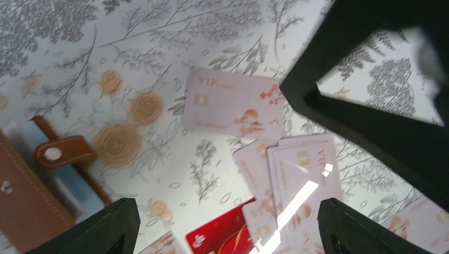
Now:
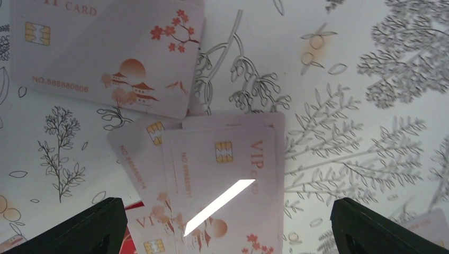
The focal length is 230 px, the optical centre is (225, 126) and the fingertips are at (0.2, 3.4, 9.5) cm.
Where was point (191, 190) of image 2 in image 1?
[286, 185]
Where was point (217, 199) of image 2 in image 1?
[302, 189]
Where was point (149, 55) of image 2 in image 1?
[259, 106]
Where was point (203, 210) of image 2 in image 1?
[294, 198]
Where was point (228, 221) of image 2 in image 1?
[310, 205]
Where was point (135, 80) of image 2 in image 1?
[252, 120]
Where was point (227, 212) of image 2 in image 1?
[309, 198]
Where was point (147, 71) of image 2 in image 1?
[258, 115]
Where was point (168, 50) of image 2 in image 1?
[269, 103]
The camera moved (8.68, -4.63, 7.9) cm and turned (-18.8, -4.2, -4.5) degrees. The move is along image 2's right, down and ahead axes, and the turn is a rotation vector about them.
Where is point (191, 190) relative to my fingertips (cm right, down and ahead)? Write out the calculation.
Match in image 1: (286, 185)
Lens distortion: small
Without the rotation = (286, 185) rotated by (18.8, 4.2, 4.5) degrees = (300, 114)
Parallax in x = 300 - 191 = 109 px
Pixels from centre = 300 - 225 = 75 px
Depth = (focal length * move right - pixels from centre * move ahead) / parallax = (230 * 8.68 - 75 * 7.9) / 109 = (1996.4 - 592.5) / 109 = 1403.9 / 109 = 12.9 cm
Right of the camera = (x - centre x) * depth / focal length = (191 - 225) * 12.9 / 230 = -1.9 cm
Down from the camera = (y - centre y) * depth / focal length = (190 - 126) * 12.9 / 230 = 3.6 cm
Offset = (right, down, depth) - fingertips = (-1.9, 3.6, 12.9) - (0.2, 3.4, 9.5) = (-2.1, 0.2, 3.4) cm
Between the fingers? no
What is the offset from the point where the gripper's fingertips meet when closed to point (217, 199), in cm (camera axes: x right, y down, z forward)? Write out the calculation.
Match in image 1: (302, 189)
Lens distortion: small
Without the rotation = (302, 189) rotated by (18.8, 4.2, 4.5) degrees = (316, 119)
Parallax in x = 316 - 217 = 99 px
Pixels from centre = 316 - 225 = 91 px
Depth = (focal length * move right - pixels from centre * move ahead) / parallax = (230 * 8.68 - 91 * 7.9) / 99 = (1996.4 - 718.9) / 99 = 1277.5 / 99 = 12.9 cm
Right of the camera = (x - centre x) * depth / focal length = (217 - 225) * 12.9 / 230 = -0.4 cm
Down from the camera = (y - centre y) * depth / focal length = (199 - 126) * 12.9 / 230 = 4.1 cm
Offset = (right, down, depth) - fingertips = (-0.4, 4.1, 12.9) - (0.2, 3.4, 9.5) = (-0.6, 0.7, 3.4) cm
Between the fingers? no
